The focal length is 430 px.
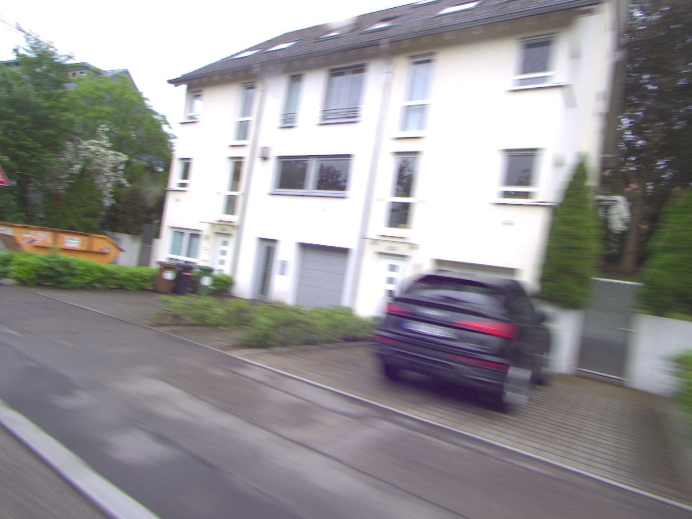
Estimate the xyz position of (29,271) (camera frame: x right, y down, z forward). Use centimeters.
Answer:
(-754, 29, 1040)

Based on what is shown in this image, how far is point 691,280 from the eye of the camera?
8003 millimetres

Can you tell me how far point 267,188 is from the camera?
15213mm

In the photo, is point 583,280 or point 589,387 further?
point 583,280

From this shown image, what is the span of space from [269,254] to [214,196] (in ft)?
12.3

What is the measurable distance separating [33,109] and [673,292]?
832 inches

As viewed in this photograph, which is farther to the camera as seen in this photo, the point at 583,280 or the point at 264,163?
the point at 264,163

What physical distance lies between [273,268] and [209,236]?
143 inches

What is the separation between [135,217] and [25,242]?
6.00m

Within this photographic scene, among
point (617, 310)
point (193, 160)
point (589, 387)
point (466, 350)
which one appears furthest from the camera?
point (193, 160)

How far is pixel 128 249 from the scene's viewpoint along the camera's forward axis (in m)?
19.8

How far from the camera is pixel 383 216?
1249cm

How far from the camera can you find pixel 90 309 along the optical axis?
836cm

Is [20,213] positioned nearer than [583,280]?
No

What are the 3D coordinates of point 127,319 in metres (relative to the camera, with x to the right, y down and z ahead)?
(-3.92, 1.05, 7.77)

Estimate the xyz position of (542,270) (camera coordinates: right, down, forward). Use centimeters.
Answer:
(447, 25, 959)

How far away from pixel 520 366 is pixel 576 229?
5464 mm

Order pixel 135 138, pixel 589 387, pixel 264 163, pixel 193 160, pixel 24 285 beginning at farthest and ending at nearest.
1. pixel 135 138
2. pixel 193 160
3. pixel 264 163
4. pixel 24 285
5. pixel 589 387

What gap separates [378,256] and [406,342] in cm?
731

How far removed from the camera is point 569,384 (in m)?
8.03

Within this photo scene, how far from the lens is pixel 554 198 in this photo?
36.2ft

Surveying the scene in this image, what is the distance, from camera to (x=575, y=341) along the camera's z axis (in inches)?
364

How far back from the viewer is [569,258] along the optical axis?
30.1ft
